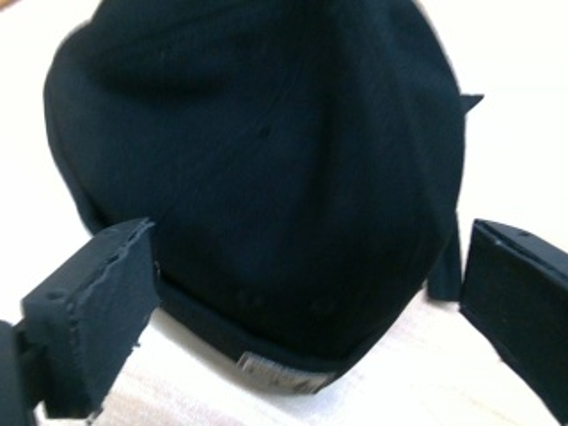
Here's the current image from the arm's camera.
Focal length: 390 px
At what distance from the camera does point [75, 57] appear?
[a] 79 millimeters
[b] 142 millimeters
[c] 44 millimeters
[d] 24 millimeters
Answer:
b
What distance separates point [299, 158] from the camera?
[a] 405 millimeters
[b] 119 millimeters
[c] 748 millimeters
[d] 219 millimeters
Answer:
b
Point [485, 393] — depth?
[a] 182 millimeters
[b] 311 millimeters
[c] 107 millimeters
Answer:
a
